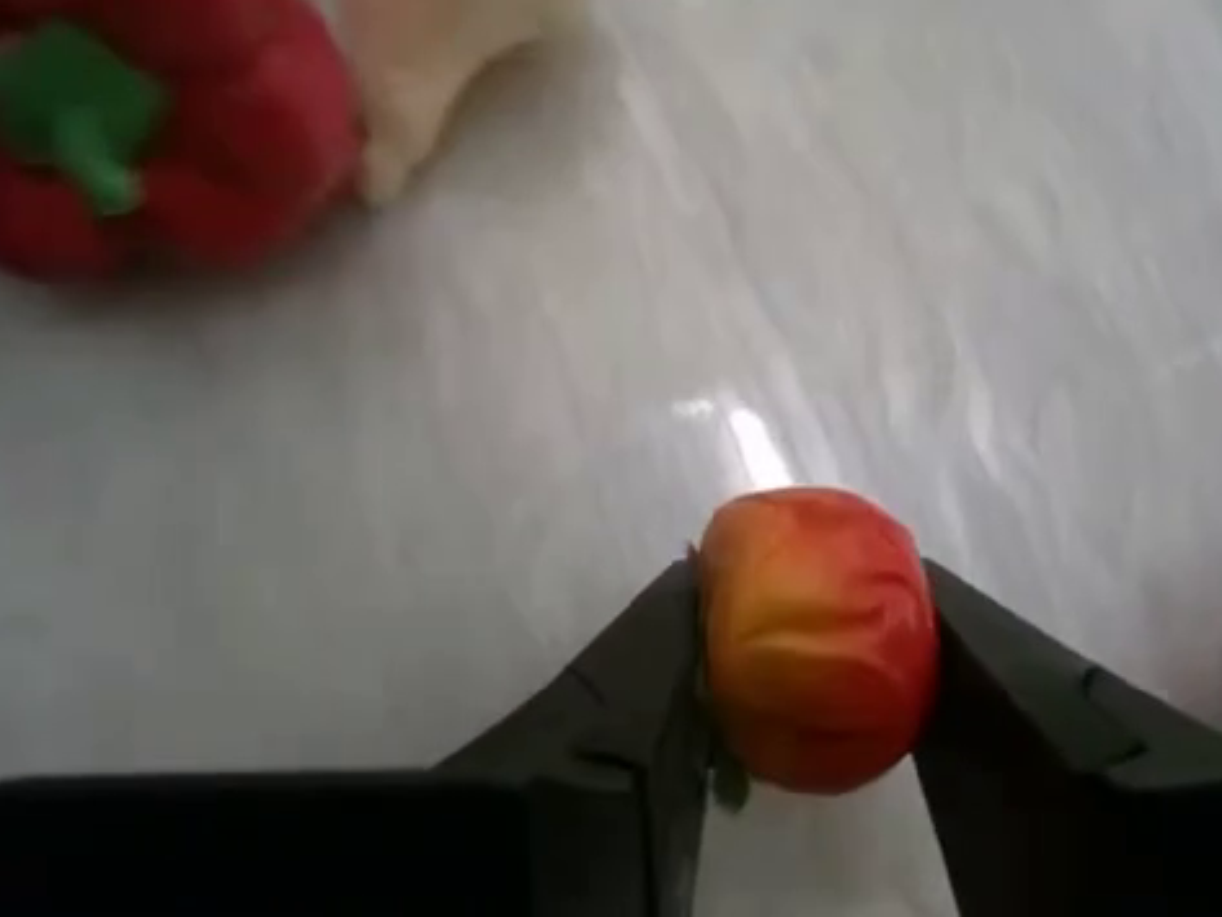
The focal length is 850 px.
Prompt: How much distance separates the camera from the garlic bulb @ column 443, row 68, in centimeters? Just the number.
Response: 13.9

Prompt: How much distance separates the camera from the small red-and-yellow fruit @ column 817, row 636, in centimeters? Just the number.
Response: 8.0

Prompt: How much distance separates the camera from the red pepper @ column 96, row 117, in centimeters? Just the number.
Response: 11.1

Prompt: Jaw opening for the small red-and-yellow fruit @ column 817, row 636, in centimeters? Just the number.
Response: 2.3

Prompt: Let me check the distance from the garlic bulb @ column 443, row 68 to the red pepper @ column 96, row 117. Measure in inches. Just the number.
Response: 2.0

